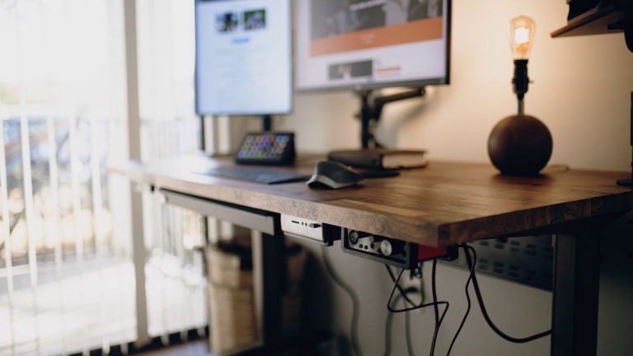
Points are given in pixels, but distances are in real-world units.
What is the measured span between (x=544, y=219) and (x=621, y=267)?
1.83ft

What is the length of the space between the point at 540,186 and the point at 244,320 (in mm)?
1459

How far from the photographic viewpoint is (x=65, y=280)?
2.15 meters

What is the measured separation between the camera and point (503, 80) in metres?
1.48

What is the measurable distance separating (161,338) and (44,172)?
0.88 meters

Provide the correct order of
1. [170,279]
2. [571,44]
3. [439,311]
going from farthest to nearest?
1. [170,279]
2. [439,311]
3. [571,44]

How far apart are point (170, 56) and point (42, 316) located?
1.18 m

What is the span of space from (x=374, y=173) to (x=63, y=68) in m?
1.44

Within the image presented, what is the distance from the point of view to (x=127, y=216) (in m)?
2.33

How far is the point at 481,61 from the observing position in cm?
153

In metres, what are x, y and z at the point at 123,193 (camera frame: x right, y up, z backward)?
(-0.84, -0.07, -2.31)

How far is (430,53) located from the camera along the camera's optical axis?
54.6 inches

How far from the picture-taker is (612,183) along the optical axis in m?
1.03

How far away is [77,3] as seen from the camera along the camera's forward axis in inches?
80.8

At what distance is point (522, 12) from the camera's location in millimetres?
1411

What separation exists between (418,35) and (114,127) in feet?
4.62

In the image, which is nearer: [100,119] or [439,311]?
[439,311]

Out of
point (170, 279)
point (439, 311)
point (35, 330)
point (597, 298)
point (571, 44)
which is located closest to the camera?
point (597, 298)

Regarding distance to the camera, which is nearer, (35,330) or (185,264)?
(35,330)

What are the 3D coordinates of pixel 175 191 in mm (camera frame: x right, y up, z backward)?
(-382, -37, -1442)

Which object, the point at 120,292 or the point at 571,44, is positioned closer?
the point at 571,44

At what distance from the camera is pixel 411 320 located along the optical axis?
1.79 m

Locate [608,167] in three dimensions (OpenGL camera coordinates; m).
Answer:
(0.69, 0.02, -1.26)
